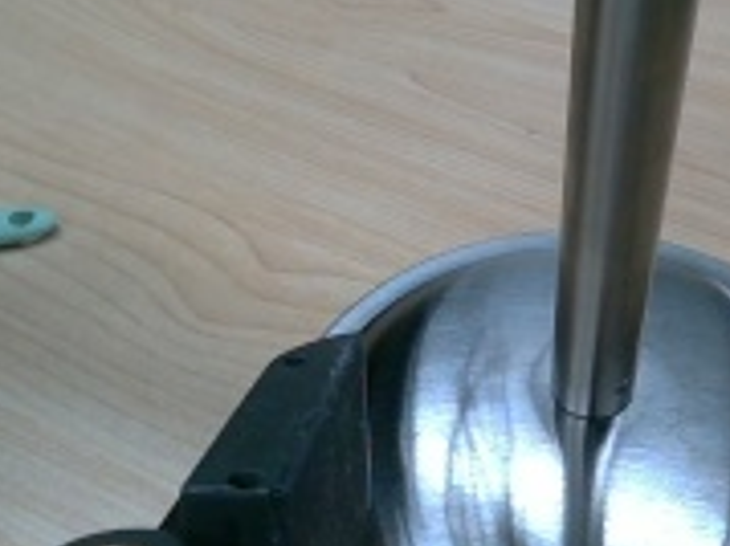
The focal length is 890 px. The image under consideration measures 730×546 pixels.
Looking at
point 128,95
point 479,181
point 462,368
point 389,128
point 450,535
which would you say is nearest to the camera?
point 450,535

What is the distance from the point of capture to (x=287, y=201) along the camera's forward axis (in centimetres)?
28.5

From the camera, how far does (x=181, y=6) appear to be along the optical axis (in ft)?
1.284

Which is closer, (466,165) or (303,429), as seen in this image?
(303,429)

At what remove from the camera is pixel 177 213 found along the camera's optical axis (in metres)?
0.286

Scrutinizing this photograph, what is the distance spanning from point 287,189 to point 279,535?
0.737 feet

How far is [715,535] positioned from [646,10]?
0.109 m

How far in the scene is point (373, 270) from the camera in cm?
25.6

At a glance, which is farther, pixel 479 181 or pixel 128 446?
pixel 479 181

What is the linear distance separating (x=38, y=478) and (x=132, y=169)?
0.399 feet

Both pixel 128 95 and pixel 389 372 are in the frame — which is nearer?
pixel 389 372

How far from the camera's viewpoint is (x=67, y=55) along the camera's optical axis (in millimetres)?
368

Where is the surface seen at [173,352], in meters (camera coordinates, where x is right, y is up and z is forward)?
(-0.049, -0.021, 0.242)

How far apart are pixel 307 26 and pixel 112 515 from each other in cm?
22.6

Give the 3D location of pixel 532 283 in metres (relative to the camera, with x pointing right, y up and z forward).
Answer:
(0.046, -0.003, 0.236)

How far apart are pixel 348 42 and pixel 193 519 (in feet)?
0.998

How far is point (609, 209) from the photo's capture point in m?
0.150

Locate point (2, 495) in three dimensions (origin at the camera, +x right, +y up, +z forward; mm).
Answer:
(-82, -52, 214)

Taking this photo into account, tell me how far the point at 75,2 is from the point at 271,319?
0.726ft

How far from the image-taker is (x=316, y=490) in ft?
0.264

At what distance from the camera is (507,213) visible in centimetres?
26.9

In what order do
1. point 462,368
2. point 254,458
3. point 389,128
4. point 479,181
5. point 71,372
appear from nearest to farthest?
point 254,458, point 462,368, point 71,372, point 479,181, point 389,128

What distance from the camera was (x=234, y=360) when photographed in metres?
0.237
